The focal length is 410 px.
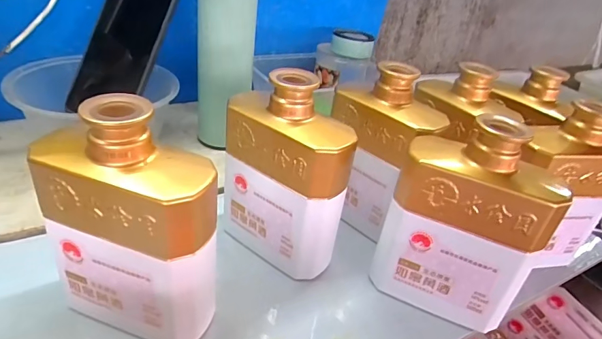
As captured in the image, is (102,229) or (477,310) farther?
(477,310)

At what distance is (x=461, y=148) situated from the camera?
11.86 inches

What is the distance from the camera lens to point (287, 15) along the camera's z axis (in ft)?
2.025

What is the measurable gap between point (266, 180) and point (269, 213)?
31 millimetres

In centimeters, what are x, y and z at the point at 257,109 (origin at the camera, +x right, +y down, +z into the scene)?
(-3.3, -4.6, 31.6)

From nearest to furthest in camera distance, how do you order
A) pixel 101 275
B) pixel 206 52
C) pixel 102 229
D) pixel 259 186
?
1. pixel 102 229
2. pixel 101 275
3. pixel 259 186
4. pixel 206 52

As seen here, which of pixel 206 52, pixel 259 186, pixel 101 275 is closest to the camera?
pixel 101 275

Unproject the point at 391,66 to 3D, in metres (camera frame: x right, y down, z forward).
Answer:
(0.082, -0.093, 0.368)

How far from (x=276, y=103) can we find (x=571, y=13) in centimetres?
109.0

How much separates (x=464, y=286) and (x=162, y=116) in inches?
17.04

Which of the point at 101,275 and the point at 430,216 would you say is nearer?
the point at 101,275

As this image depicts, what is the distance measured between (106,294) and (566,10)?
1.222 meters

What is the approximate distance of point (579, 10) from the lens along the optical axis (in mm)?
1038

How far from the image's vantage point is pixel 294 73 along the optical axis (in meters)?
0.309

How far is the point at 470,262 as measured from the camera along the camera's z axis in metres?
0.308

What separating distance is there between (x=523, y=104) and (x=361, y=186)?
20.4 centimetres

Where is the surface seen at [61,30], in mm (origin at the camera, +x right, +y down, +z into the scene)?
(-279, -162, 476)

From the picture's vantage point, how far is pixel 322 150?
0.289 m

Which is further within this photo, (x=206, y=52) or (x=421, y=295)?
(x=206, y=52)

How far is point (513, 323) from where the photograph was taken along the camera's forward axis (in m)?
0.498

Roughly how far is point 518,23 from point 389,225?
86.8 centimetres

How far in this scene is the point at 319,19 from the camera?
65.6 centimetres

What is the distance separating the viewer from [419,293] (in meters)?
0.341
